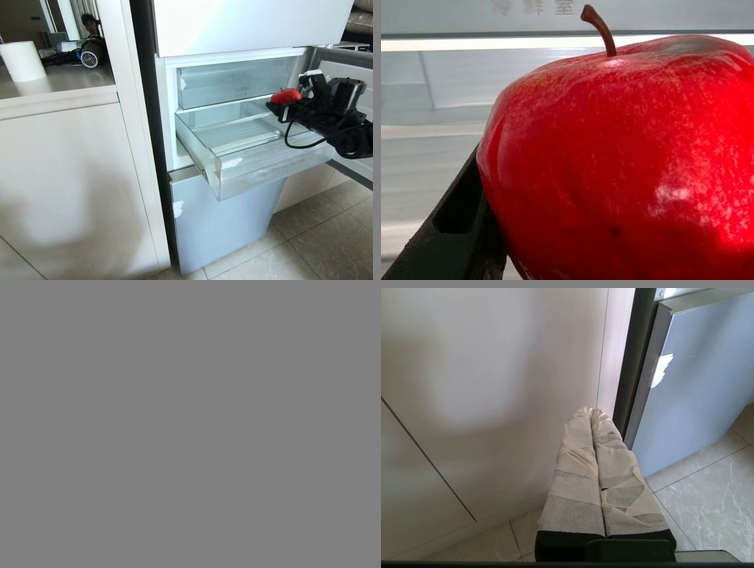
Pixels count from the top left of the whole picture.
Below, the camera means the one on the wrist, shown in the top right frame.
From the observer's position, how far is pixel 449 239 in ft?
0.246

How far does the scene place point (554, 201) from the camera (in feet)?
0.218

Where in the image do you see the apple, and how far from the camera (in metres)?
[643, 181], 0.062 metres

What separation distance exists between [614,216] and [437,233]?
0.038m

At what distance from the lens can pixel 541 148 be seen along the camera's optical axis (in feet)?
0.225

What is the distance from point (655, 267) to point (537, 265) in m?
0.024

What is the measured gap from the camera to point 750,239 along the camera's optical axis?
6.2 centimetres

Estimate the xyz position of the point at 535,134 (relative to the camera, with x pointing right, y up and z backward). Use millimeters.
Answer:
(-6, 1, -70)

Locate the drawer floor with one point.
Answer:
(387, 181)

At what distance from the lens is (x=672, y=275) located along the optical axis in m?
0.062

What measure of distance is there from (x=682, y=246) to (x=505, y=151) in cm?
3.9

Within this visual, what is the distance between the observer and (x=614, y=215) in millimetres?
62

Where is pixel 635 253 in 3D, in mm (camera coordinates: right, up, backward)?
(12, -20, -62)

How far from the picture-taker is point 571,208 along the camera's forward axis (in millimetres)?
65

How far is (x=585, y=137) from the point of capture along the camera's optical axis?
0.065m
